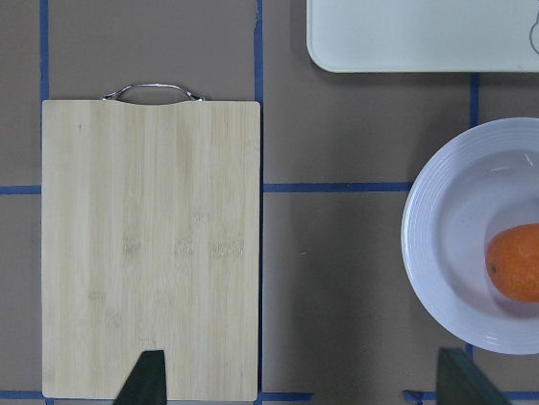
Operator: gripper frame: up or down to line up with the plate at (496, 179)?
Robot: up
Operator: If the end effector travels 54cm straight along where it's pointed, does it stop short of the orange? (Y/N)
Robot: N
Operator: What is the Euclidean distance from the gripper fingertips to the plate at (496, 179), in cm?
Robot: 40.3
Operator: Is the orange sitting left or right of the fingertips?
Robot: right
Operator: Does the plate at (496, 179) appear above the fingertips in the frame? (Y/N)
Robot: Y
